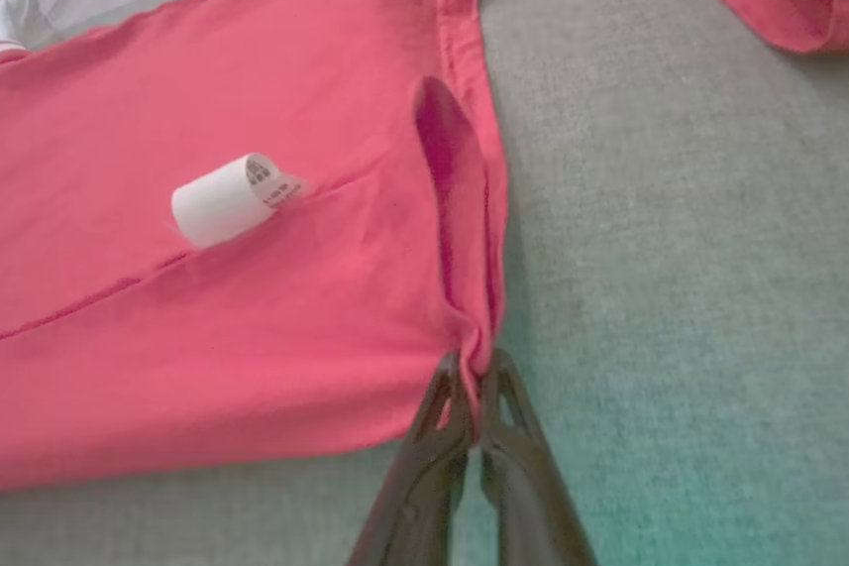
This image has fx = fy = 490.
Carrying the garment near (64, 349) to the small white tag means a horizontal move to the right in the frame.
Looking at the image, the garment near (64, 349) is positioned relative to the small white tag in this vertical direction: down.
